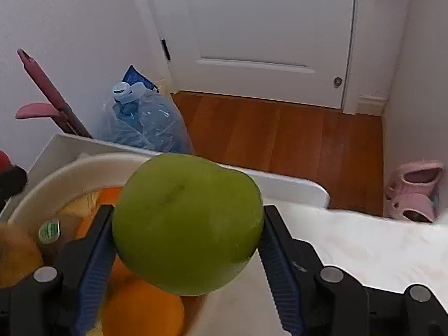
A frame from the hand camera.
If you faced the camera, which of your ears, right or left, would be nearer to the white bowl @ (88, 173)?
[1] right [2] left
[1]
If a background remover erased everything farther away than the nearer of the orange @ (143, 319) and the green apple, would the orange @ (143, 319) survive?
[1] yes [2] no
[2]
